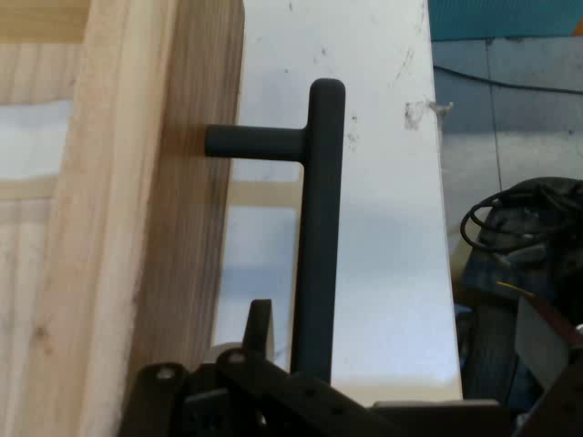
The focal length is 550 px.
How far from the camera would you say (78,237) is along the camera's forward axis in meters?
0.166

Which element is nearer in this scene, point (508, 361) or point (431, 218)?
point (431, 218)

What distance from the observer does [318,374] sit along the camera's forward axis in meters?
0.188

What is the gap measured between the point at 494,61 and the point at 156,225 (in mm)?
815

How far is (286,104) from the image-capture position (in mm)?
299

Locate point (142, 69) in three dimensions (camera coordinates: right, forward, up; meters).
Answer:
(-0.048, 0.179, 0.048)

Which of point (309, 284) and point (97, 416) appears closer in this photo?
point (97, 416)

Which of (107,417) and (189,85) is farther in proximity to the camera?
(189,85)

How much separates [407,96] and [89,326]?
20.4cm

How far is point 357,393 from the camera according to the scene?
0.253 m

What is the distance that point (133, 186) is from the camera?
16.8 cm

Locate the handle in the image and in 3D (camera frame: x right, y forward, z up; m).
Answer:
(323,228), at (0.012, 0.204, -0.004)

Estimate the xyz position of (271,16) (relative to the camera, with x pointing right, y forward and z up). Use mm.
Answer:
(-12, 317, 115)

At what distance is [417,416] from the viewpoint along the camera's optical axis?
106 mm

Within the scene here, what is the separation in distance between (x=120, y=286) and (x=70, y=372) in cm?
2.7

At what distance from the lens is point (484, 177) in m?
0.809

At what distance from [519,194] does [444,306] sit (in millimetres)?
454

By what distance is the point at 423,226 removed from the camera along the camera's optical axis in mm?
272
